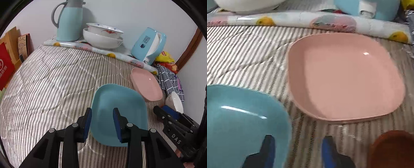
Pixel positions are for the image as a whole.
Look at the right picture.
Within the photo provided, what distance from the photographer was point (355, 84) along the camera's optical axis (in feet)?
0.783

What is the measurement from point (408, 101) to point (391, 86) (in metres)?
0.038

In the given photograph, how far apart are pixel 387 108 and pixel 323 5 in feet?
0.935

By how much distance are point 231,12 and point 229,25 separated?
34 millimetres

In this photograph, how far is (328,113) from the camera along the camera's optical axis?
0.209 metres

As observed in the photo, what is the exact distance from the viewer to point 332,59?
10.58 inches

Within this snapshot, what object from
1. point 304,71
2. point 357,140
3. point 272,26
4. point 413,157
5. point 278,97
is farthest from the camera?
point 272,26

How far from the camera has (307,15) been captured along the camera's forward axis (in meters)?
0.302

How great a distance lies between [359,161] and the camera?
0.172m

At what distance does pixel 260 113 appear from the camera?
18.5 centimetres

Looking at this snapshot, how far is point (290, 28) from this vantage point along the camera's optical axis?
12.56 inches

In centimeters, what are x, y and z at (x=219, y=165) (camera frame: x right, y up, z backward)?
(-9.4, -8.4, -15.3)

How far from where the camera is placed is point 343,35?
0.852 feet

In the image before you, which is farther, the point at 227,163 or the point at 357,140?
the point at 357,140

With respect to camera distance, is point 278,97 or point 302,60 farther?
point 302,60

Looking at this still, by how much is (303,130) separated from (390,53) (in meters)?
0.200

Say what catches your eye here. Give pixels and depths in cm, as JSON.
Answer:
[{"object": "pink square plate", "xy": [345, 76], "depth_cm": 24.8}]

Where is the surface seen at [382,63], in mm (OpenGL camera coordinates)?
(103, 30, -241)
